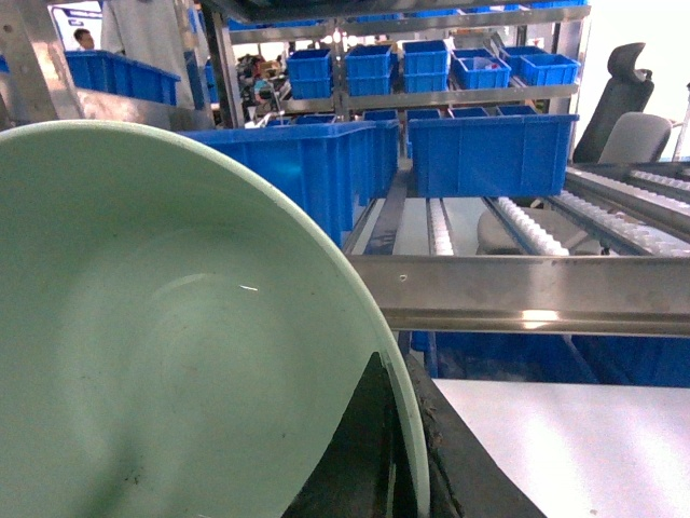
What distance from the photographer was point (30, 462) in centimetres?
11.4

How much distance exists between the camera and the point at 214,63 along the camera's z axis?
1.068 metres

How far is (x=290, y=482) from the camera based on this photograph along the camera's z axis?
11.2cm

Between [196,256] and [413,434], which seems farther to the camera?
[196,256]

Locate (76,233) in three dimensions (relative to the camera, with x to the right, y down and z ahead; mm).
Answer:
(-68, -9, 106)

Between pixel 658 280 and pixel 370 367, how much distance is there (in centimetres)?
53.1

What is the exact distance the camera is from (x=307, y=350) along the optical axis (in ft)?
0.356

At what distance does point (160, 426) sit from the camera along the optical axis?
0.124 m

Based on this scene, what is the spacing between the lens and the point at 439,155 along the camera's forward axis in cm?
91.2

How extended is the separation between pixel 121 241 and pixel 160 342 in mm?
30

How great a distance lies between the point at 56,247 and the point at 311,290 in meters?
0.066

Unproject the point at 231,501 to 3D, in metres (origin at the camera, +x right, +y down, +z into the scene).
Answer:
(-0.033, 0.062, 0.117)

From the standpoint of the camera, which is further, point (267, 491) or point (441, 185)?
point (441, 185)

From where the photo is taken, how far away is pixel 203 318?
11.9cm

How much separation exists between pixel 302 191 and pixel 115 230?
0.412 meters

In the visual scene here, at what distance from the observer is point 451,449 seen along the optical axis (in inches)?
2.73

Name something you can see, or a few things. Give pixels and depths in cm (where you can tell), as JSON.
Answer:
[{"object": "pale green bowl", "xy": [161, 345], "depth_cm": 12.2}, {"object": "office chair", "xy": [626, 108]}]

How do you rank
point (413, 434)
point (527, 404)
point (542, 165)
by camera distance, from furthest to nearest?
point (542, 165), point (527, 404), point (413, 434)
